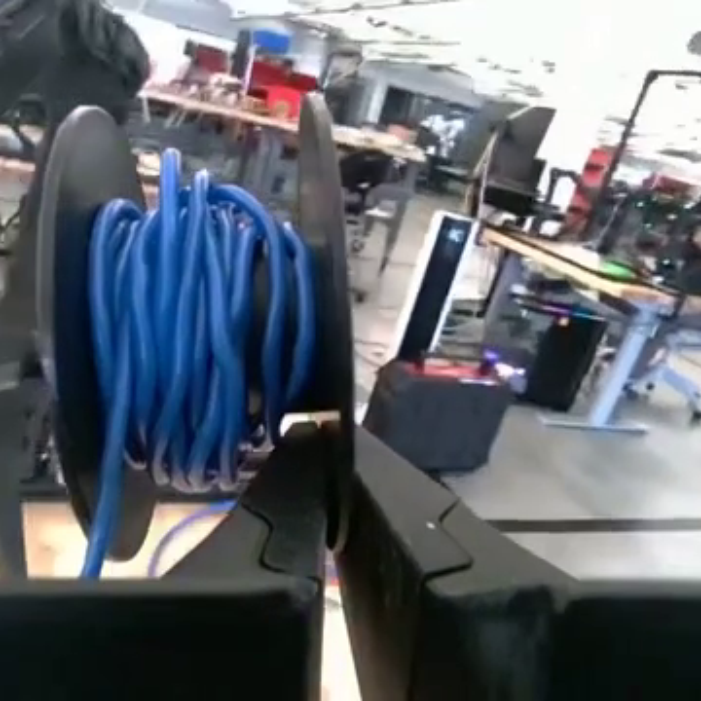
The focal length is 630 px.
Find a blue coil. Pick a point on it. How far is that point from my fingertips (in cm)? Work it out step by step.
Where the fingertips would meet: at (328, 449), depth ≈ 10.9 cm
Blue coil: at (180, 254), depth ≈ 10.9 cm
Ahead = object depth - fingertip depth = 10.9 - 10.9 = 0.0 cm
Right of the fingertips ≈ -2.6 cm
Down from the fingertips ≈ -3.4 cm
Distance = sqrt(ahead^2 + right^2 + down^2) = sqrt(0.0^2 + (-2.6)^2 + (-3.4)^2) = 4.3 cm
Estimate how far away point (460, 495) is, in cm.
222.8
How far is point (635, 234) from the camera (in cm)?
321.2
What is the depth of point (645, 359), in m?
3.064
